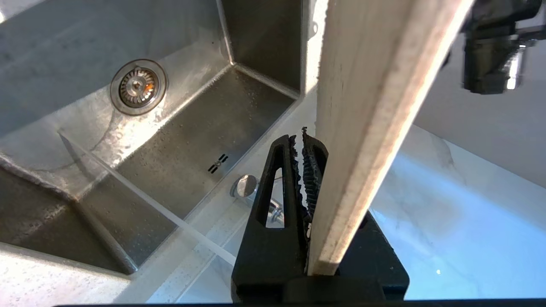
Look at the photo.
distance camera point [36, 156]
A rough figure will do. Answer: 17 inches
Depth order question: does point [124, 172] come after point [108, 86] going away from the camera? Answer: yes
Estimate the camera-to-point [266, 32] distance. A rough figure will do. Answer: 22 inches
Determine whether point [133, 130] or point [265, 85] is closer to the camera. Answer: point [133, 130]
